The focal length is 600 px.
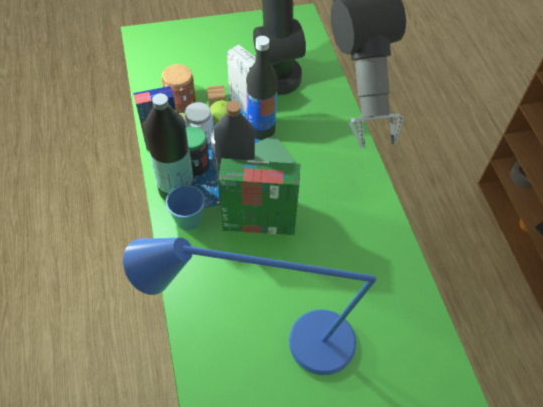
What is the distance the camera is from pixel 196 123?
1488 millimetres

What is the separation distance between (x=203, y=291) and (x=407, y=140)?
66.80 inches

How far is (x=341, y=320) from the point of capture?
3.796ft

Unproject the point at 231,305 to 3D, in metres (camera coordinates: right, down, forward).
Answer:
(-0.087, 0.222, 1.316)

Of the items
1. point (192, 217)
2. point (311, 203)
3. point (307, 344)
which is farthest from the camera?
point (311, 203)

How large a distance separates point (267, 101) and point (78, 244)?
1.279m

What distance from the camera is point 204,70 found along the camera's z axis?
172.2 cm

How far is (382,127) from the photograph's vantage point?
2.800m

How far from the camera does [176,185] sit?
1.403 m

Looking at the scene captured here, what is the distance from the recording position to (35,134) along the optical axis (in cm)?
272.3

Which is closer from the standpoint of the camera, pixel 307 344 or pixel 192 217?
pixel 307 344

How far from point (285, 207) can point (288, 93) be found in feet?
1.546

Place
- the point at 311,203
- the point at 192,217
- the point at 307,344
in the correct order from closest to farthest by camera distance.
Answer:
the point at 307,344, the point at 192,217, the point at 311,203

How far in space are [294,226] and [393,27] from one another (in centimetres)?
49.8

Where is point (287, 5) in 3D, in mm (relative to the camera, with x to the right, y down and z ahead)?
(40, -494, 1492)

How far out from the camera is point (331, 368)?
4.010 feet

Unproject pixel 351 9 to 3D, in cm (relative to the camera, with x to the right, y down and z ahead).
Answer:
(14.9, -36.0, 110.5)

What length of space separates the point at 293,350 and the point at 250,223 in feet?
1.017

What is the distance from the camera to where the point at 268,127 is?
1.545 m

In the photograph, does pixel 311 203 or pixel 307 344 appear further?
pixel 311 203

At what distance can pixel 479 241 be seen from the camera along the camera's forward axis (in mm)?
2459

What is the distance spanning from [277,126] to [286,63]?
17.4 centimetres

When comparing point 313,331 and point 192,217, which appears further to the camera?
point 192,217
